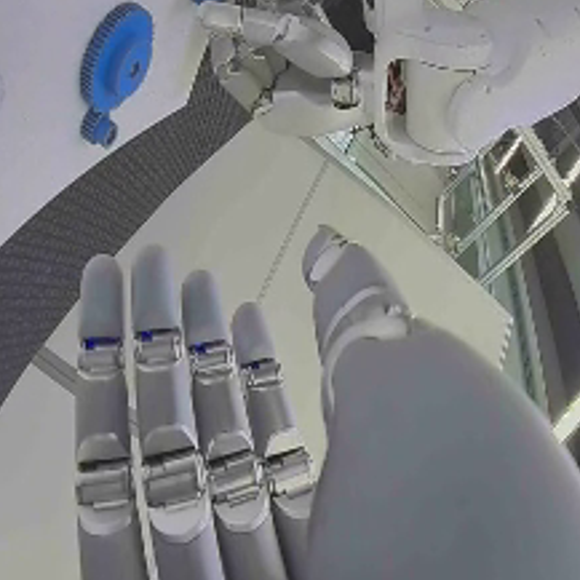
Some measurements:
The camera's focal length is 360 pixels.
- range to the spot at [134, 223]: 464 millimeters
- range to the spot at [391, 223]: 1364 millimeters
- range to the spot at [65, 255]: 324 millimeters
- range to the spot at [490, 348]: 1343 millimeters
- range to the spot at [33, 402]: 718 millimeters
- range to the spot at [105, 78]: 220 millimeters
